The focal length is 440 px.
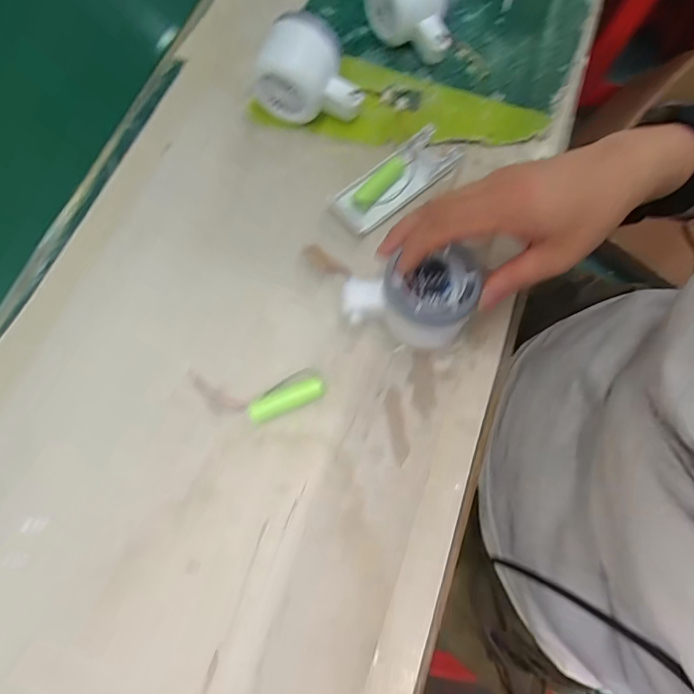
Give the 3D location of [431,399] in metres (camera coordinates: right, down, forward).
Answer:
(0.057, 0.034, 0.295)

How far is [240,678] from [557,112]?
45.2 cm

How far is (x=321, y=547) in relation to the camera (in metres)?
0.27

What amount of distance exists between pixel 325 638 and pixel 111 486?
154 mm

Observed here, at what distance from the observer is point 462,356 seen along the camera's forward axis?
29.6cm

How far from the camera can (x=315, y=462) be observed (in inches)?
11.19

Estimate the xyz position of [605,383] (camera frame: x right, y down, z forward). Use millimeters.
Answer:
(177, 25, 297)

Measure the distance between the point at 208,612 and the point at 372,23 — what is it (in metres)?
0.46

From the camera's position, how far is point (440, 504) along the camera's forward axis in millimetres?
276

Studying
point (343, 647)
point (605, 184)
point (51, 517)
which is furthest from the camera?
point (51, 517)

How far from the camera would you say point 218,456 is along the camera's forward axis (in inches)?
11.18

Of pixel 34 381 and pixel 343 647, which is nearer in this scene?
pixel 343 647

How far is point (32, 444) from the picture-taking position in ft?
0.95

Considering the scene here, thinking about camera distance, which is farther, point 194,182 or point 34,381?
point 194,182

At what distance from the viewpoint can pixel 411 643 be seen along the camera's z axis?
25.4 centimetres

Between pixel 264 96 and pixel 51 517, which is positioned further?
pixel 264 96

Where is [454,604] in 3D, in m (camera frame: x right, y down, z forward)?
(0.091, 0.216, 0.378)

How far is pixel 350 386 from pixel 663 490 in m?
0.18

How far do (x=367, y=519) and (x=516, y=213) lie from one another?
0.643ft

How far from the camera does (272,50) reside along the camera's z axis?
316mm

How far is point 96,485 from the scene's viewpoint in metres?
0.28

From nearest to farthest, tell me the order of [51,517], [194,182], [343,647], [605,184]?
[605,184] < [343,647] < [51,517] < [194,182]

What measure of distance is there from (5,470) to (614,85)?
4.437ft
